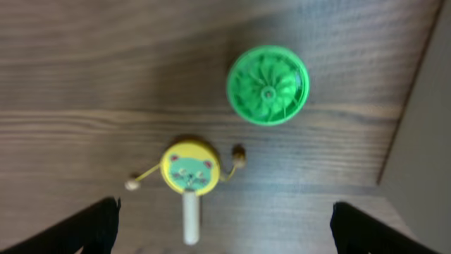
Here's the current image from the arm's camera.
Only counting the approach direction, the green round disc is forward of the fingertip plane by 0.068 m.
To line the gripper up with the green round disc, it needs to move 0.027 m to the right.
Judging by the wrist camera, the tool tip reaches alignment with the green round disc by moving up.
